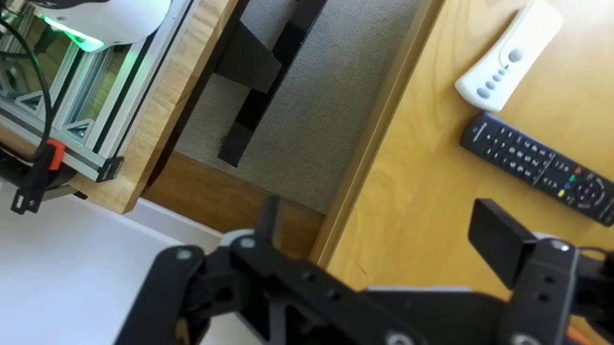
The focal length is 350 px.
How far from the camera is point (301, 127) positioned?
48.49 inches

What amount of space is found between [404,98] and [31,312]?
74.4 cm

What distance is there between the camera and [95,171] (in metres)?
0.49

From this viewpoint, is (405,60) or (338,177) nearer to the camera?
(405,60)

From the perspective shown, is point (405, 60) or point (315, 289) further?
point (405, 60)

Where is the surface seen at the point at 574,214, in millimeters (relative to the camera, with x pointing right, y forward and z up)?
(337, 448, -52)

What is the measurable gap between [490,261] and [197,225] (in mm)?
1284

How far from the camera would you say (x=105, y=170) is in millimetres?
500

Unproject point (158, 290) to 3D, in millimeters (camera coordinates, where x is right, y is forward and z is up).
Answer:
(-39, 91, -30)

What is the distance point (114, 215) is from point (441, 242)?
1032 millimetres

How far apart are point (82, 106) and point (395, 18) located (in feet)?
3.22

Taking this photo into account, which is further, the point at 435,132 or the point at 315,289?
the point at 435,132

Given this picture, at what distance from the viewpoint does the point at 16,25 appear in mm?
479

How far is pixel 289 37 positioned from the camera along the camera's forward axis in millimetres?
1085

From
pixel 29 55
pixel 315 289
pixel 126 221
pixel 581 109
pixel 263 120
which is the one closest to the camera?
pixel 315 289

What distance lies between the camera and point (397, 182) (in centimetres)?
46.5

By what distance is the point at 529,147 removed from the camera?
41.6 cm

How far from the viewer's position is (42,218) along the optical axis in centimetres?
93.8

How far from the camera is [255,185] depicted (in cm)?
128.3

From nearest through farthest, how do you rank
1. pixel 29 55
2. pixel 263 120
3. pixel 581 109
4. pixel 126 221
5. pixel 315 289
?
pixel 315 289, pixel 581 109, pixel 29 55, pixel 126 221, pixel 263 120

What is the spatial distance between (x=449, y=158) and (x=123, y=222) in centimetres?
102.6

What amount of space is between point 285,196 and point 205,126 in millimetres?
384

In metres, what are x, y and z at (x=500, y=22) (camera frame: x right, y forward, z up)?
(0.229, 0.422, 0.182)
